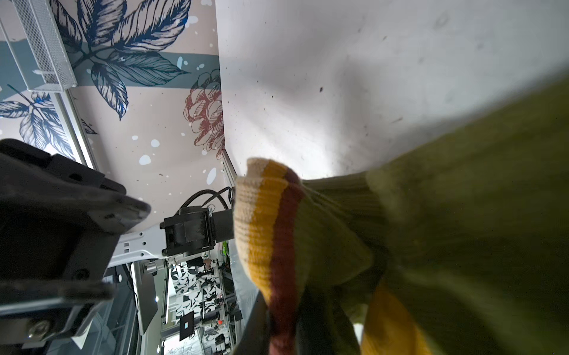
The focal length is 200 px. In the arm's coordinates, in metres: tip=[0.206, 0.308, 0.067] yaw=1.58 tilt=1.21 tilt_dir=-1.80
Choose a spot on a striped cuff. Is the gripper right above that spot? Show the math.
Striped cuff: at (271, 233)
Where the gripper would land: (364, 261)
Error right in the image ≈ 0.012 m, ignoring height (the point only appears left of the landing spot because of the viewpoint)
Error up in the image ≈ 0.034 m
Image right, in the arm's axes = (cos(yaw), sin(yaw)) = (cos(1.58), sin(1.58)) = (-0.009, 1.000)
Image up, in the arm's axes = (-sin(yaw), cos(yaw)) = (-1.000, -0.009)
Move = error right × image right + error up × image up = 0.012 × (-0.009, 1.000) + 0.034 × (-1.000, -0.009) = (-0.034, 0.012) m
Target = tip + move = (0.206, 0.308) + (-0.034, 0.012) = (0.172, 0.320) m
Distance to move = √((-0.034)² + 0.012²) = 0.036 m
Lined up (within 0.02 m)? 0.036 ≥ 0.02, so no
